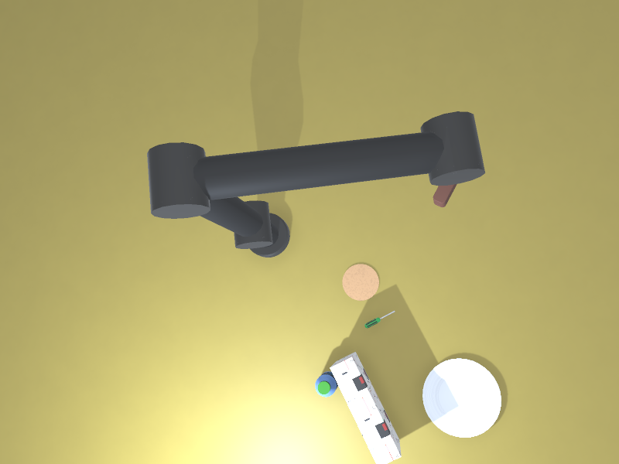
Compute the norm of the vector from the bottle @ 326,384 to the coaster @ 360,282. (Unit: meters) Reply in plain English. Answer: The Euclidean distance from the bottle @ 326,384 to the coaster @ 360,282 measures 0.280 meters.
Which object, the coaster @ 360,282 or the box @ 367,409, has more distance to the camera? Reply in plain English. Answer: From the camera's viewpoint, the farther of the coaster @ 360,282 and the box @ 367,409 is the coaster.
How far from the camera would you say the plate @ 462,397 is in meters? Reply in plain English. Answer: In this image, the depth of the plate @ 462,397 is roughly 1.191 meters.
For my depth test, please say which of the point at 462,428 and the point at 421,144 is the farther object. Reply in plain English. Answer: Of the point at 462,428 and the point at 421,144, the one sitting further away is the point at 462,428.
